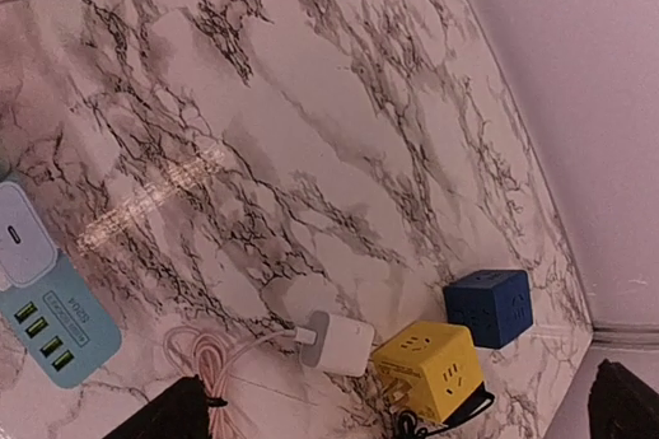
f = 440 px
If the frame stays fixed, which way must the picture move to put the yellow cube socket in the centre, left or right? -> Left
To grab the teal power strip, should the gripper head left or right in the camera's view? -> Left
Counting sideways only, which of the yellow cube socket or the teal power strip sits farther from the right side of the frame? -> The teal power strip
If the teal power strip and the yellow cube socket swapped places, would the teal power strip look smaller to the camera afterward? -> Yes
